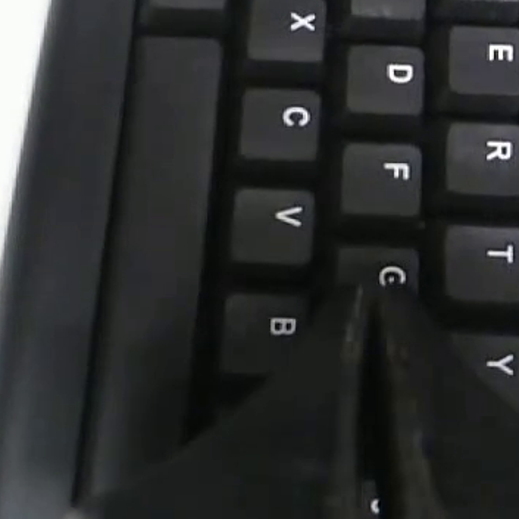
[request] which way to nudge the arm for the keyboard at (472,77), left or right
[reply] right
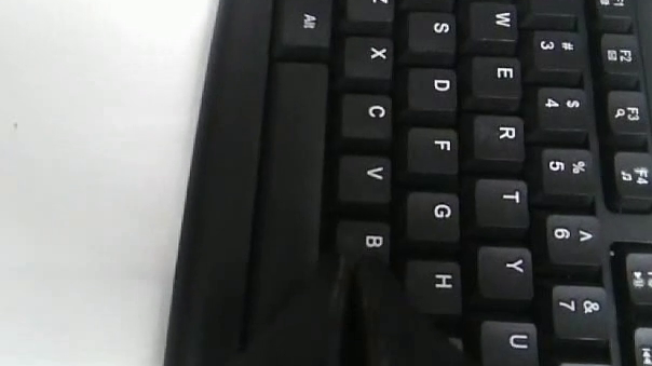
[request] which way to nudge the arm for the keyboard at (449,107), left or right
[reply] right
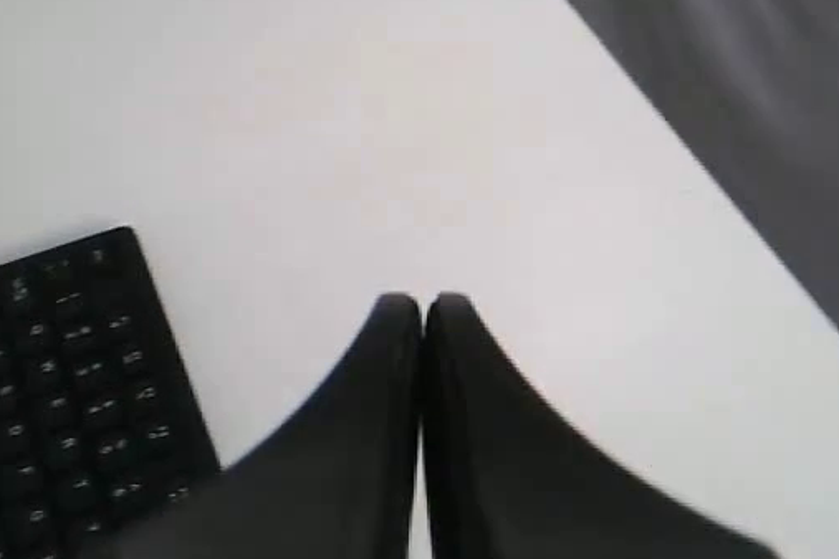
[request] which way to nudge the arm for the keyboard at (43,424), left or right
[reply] left
